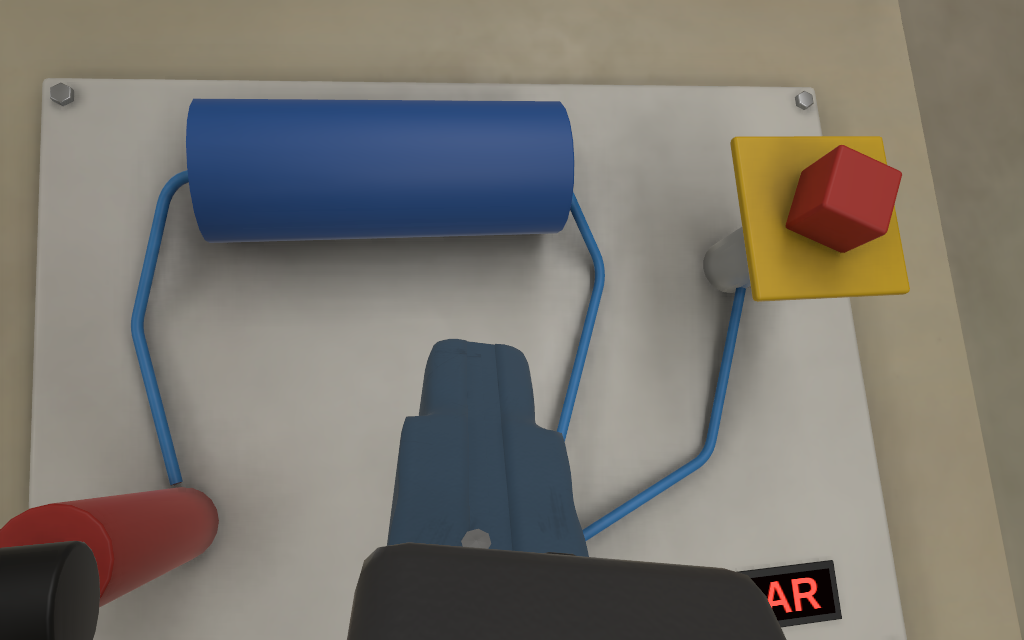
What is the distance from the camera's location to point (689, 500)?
0.41 metres

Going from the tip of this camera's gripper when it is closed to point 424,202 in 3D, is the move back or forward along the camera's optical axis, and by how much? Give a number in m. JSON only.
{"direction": "forward", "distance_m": 0.197}

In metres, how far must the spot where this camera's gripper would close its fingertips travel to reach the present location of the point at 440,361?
0.02

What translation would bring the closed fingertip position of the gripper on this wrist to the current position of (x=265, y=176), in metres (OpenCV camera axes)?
(-0.104, -0.082, 0.178)

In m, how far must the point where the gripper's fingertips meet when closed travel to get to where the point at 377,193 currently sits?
0.21

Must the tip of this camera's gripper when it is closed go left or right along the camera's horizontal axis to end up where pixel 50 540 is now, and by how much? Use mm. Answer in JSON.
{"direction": "left", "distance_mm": 129}

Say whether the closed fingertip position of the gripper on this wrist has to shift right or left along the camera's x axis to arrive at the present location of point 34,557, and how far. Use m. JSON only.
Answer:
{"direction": "left", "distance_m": 0.079}

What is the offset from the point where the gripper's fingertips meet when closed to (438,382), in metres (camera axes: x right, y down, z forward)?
(-0.005, -0.005, -0.023)

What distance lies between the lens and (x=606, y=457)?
40.6 cm

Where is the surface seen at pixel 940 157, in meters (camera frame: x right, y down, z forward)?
(0.903, -0.342, 1.540)

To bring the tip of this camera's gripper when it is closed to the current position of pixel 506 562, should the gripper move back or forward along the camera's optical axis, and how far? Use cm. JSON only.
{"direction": "back", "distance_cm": 10.3}

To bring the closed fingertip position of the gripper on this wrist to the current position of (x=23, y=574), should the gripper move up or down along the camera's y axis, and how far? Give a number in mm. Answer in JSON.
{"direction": "down", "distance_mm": 29}

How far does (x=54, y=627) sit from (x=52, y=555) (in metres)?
0.01

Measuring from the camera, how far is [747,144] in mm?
346

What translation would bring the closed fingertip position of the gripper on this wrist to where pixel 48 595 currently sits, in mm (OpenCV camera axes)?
(-73, 32, -28)

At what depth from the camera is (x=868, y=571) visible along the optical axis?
0.42 meters

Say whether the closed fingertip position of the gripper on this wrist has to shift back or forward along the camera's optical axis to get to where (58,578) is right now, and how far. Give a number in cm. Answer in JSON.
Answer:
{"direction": "back", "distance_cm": 2.5}

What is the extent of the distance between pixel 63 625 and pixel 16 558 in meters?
0.01

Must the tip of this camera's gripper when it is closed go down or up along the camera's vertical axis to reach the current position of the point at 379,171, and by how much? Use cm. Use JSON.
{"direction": "up", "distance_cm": 8.7}

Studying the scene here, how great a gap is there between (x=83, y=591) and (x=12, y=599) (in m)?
0.01
